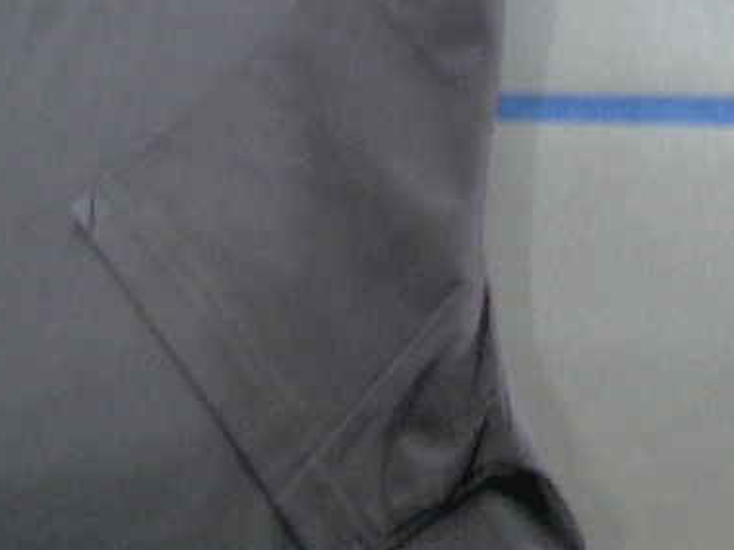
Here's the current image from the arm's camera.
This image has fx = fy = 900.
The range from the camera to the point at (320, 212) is 32 centimeters.
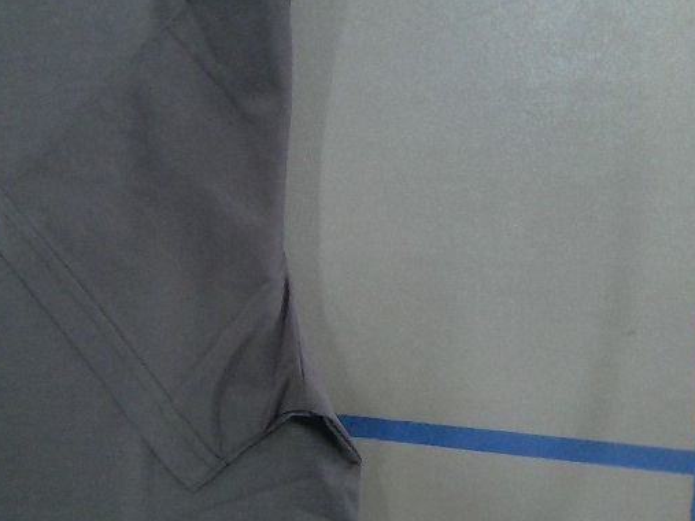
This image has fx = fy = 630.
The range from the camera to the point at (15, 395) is 30 centimeters.
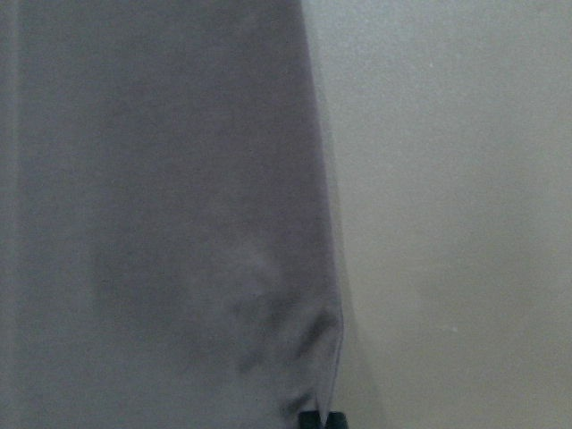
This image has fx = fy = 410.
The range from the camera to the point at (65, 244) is 17 centimeters.
